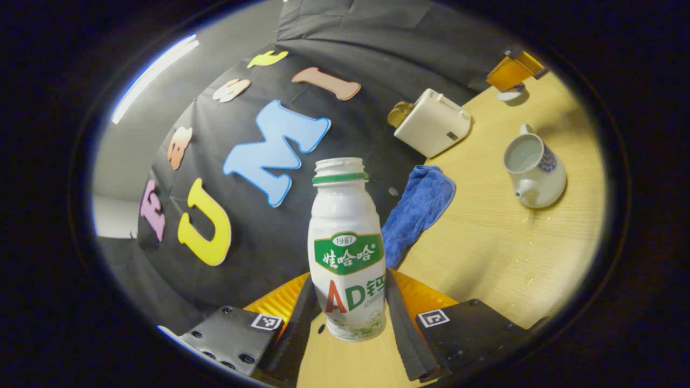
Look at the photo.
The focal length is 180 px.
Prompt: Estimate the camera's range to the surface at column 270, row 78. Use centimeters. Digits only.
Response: 51.8

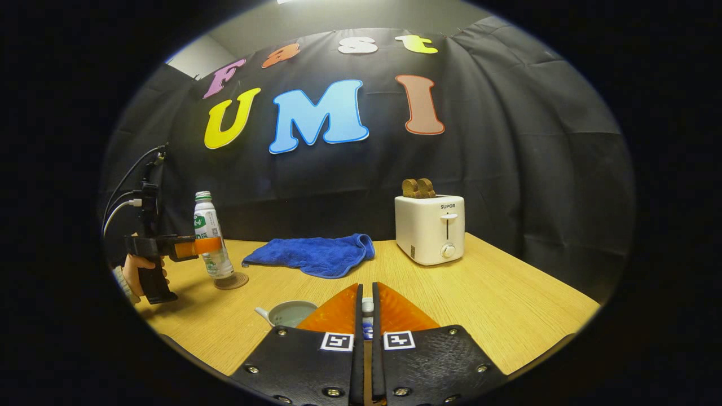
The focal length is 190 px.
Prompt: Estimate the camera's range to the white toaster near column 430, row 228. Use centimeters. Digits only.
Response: 35.4

